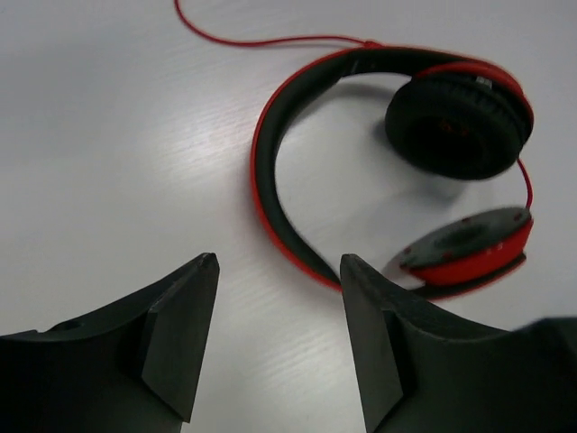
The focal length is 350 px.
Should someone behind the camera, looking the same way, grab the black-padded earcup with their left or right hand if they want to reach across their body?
left

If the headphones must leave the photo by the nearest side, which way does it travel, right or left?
right

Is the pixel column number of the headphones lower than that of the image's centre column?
no

